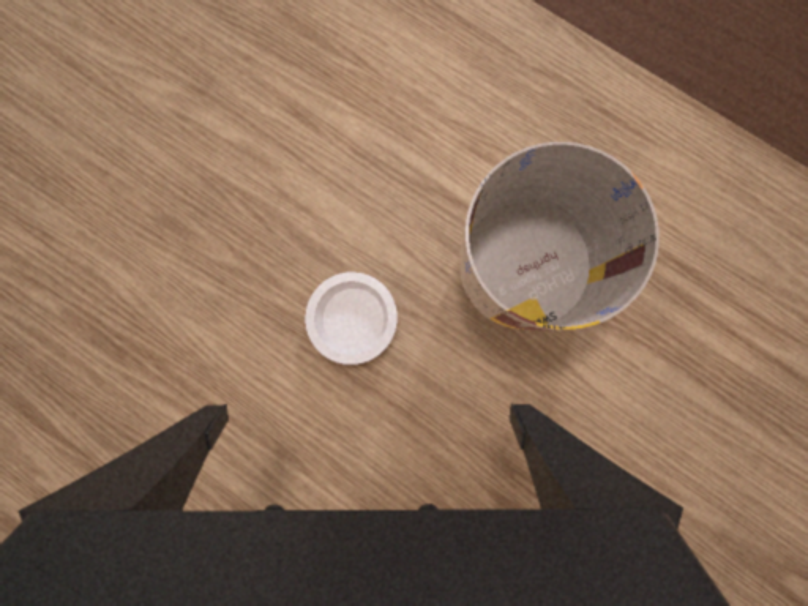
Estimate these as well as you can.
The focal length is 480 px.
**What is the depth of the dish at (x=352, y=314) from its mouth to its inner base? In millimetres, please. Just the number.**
9

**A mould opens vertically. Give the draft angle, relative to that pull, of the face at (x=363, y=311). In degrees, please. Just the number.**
90

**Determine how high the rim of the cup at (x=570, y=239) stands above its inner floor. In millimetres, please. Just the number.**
69

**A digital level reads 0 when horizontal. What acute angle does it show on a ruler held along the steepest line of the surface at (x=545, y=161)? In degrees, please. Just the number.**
89

